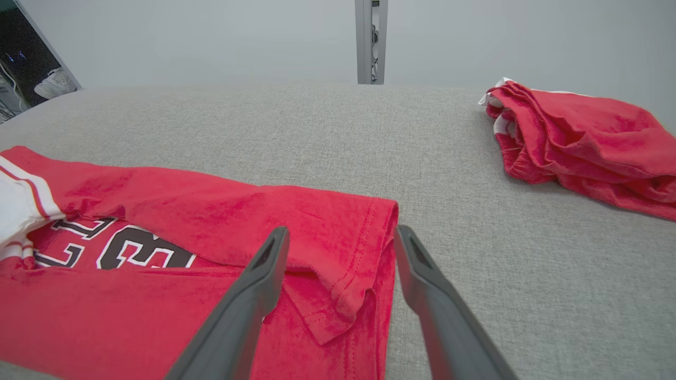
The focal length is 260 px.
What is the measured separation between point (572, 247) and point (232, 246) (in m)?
0.23

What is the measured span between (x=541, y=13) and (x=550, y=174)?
460 millimetres

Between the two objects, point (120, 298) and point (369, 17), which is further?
point (369, 17)

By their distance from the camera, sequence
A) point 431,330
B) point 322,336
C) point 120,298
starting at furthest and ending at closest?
point 120,298
point 322,336
point 431,330

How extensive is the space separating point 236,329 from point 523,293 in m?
0.17

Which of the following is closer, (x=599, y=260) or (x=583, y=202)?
(x=599, y=260)

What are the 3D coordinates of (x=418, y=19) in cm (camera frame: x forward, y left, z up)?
(53.1, -16.5, 35.0)

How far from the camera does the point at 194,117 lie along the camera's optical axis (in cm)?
33.6

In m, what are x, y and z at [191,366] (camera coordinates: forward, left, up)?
(0.053, 0.031, -0.037)

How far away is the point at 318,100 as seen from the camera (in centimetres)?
34.5

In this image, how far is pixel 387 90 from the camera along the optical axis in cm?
35.7

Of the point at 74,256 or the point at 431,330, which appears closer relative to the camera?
the point at 431,330

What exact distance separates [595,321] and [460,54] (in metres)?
0.56

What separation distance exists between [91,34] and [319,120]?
84.9 cm

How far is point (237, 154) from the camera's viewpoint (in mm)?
264

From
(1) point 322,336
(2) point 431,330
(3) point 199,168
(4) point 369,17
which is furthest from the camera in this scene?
(4) point 369,17

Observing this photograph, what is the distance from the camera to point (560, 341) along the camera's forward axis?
137 mm

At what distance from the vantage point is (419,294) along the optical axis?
7.8cm

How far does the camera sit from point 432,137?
265mm

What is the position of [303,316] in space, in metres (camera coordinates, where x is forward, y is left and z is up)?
(0.145, 0.019, -0.072)

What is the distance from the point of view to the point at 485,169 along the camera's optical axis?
0.23 metres

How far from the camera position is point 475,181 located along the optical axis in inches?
8.61

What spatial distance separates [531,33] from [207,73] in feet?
2.54
